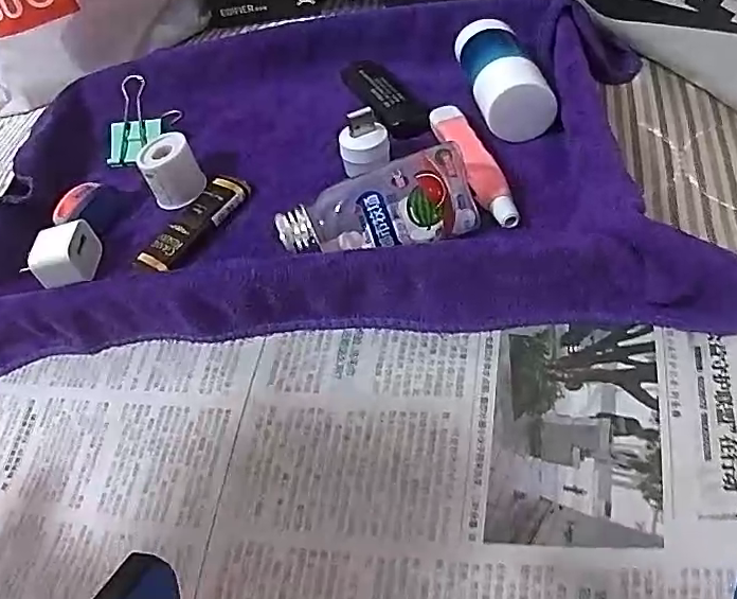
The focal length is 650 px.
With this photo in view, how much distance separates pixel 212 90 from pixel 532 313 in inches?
10.69

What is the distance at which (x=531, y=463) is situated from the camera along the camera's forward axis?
21.4cm

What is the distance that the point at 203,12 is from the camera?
0.482 meters

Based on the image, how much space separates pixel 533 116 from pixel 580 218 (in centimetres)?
8.3

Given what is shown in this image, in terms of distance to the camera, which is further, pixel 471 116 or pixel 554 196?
pixel 471 116

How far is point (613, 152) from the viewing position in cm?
25.2

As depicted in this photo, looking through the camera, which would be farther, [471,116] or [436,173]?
[471,116]

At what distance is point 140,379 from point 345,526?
0.401ft

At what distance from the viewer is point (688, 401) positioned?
0.212 m

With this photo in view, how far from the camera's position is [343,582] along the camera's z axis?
201 millimetres

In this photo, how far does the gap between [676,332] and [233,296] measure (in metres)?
0.173

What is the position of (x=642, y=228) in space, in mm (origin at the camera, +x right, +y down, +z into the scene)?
(96, -27, 215)

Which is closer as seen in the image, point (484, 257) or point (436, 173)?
point (484, 257)

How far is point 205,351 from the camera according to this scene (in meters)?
0.278

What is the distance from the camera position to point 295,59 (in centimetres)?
38.9

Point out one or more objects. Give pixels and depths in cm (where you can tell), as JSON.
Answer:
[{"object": "newspaper", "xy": [445, 503], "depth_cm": 21.2}, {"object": "clear bottle", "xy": [387, 211]}, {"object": "blue-and-white bottle", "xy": [503, 78], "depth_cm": 29.5}, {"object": "purple towel", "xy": [275, 301], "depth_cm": 25.4}]

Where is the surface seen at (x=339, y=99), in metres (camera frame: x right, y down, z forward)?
(-0.019, -0.118, 0.372)

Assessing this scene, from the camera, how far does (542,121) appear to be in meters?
0.305
